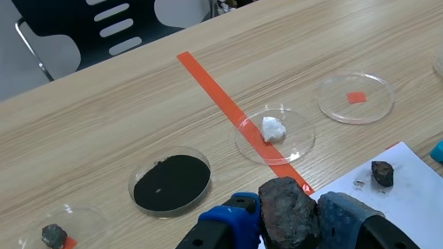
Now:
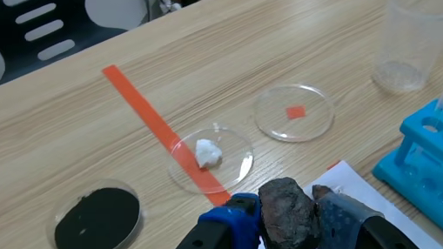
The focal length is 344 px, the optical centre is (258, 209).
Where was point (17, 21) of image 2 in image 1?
[95, 19]
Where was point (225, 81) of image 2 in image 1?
[290, 68]
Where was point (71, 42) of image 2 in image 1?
[139, 39]
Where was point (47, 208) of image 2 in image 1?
[127, 169]
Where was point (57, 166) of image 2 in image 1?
[136, 135]
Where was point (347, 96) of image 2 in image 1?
[408, 85]
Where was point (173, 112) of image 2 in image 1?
[241, 93]
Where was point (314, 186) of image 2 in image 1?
[374, 162]
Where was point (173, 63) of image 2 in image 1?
[241, 51]
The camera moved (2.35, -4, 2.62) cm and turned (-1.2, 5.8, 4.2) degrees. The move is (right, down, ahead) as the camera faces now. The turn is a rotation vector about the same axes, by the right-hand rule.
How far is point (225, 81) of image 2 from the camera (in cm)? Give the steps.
Same point in image 1: (290, 68)
Lens distortion: small
Without the rotation = (290, 68) rotated by (1.2, -5.8, -4.2) degrees = (245, 59)
Parallax in y = 59 - 81 = -22 px
Pixels from centre = 59 - 209 = -150 px
Depth = (focal length * move down - pixels from centre * move ahead) / parallax = (344 * (-4) - (-150) * 2.62) / (-22) = (-1376 - (-393)) / (-22) = -983 / (-22) = 44.7 cm
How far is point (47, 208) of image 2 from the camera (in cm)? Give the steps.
Same point in image 1: (127, 169)
Lens distortion: small
Without the rotation = (127, 169) rotated by (1.2, -5.8, -4.2) degrees = (82, 171)
Parallax in y = 171 - 208 = -37 px
Pixels from centre = 171 - 209 = -38 px
Depth = (focal length * move down - pixels from centre * move ahead) / parallax = (344 * (-4) - (-38) * 2.62) / (-37) = (-1376 - (-99.56)) / (-37) = -1276.44 / (-37) = 34.5 cm
